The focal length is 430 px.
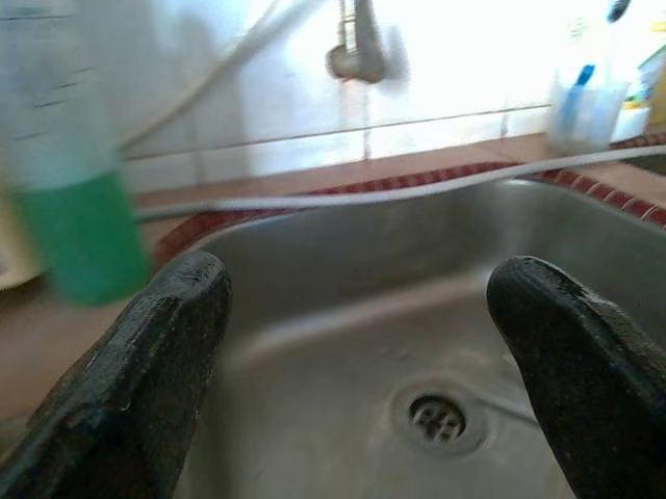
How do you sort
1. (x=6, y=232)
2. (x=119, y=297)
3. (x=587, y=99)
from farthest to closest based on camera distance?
1. (x=587, y=99)
2. (x=119, y=297)
3. (x=6, y=232)

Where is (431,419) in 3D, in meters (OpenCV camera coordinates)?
(0.085, 0.155, 0.372)

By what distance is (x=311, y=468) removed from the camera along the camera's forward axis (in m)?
0.33

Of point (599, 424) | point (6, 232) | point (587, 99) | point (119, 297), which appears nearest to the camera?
point (599, 424)

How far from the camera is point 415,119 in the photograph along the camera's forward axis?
1.603 ft

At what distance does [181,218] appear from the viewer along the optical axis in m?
0.37

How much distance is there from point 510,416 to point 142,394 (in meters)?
0.38

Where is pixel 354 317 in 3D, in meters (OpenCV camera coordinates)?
(0.020, 0.078, 0.462)

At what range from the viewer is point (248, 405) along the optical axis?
1.230 feet

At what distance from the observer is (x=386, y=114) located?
47.4 cm

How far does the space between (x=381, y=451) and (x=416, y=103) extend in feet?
1.20

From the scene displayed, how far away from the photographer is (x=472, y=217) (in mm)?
459

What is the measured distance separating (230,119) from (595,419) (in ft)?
1.34

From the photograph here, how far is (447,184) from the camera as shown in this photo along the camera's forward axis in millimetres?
428

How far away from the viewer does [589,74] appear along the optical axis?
0.42 m

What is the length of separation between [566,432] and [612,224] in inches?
14.89

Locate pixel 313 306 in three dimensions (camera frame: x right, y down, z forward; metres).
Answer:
(-0.024, 0.063, 0.445)

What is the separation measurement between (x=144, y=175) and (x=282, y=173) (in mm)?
140

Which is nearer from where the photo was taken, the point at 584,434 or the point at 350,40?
the point at 584,434

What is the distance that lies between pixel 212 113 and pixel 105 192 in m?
0.19

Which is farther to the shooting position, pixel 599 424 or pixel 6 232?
pixel 6 232

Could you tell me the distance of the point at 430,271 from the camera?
48.2 centimetres

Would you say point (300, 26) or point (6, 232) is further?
point (300, 26)
